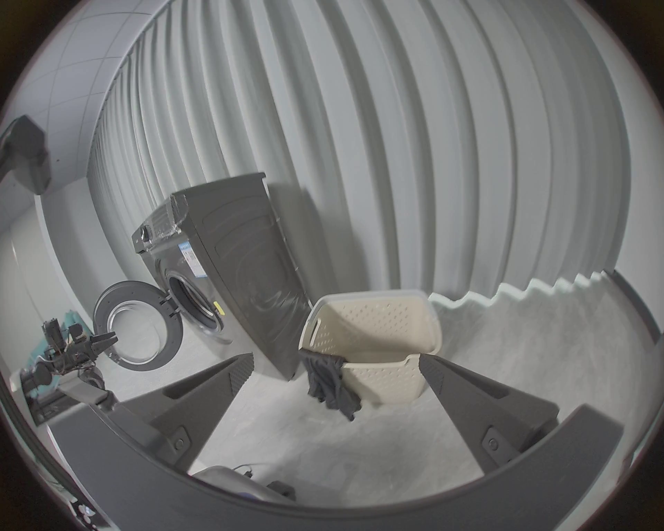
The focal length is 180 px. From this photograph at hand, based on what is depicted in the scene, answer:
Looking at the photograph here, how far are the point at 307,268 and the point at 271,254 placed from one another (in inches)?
12.88

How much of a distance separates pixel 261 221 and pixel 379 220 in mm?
491

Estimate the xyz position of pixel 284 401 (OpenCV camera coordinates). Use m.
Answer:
(-0.205, 0.590, 0.645)

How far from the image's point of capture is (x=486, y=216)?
0.637m

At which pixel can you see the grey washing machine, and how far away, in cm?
[243,242], 56.2 cm

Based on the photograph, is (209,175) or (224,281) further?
(209,175)

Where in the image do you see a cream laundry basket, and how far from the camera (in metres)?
[407, 322], 0.618 metres

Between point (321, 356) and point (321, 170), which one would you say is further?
point (321, 170)

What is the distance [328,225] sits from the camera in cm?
83.8

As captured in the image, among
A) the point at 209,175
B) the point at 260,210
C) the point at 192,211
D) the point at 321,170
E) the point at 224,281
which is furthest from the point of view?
the point at 209,175

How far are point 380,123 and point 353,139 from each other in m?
0.129

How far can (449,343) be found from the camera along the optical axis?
2.237 ft

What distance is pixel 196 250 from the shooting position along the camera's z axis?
404 millimetres

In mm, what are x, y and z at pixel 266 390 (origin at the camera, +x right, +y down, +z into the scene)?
(-308, 588, 703)

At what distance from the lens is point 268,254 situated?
0.677 meters

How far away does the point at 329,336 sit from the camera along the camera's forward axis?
2.188 feet

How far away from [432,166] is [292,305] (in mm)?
858

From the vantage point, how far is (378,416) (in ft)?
1.700

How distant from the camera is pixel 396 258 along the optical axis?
2.888 feet
